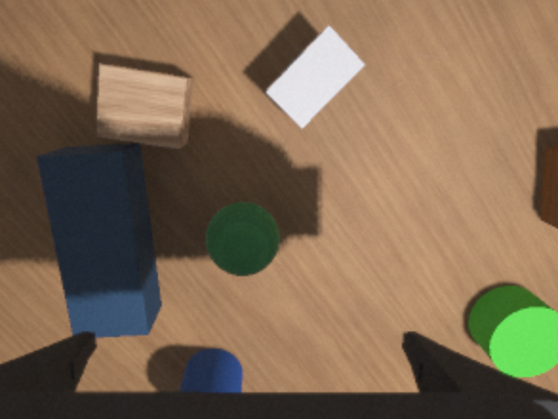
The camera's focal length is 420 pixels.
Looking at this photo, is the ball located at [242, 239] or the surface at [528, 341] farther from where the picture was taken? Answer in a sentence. Between the ball located at [242, 239] and the surface at [528, 341], the more distant from the lens is the surface at [528, 341].
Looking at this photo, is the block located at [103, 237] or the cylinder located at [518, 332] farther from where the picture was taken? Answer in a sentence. Between the block located at [103, 237] and the cylinder located at [518, 332], the more distant from the lens is the cylinder.
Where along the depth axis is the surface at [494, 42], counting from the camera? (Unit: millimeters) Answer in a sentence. From the lens, the surface at [494, 42] is about 209mm away.
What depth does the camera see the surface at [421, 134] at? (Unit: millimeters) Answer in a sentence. In this image, the depth of the surface at [421, 134] is roughly 221mm.
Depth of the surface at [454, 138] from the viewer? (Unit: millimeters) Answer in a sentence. The distance between the lens and the surface at [454, 138] is 223mm.
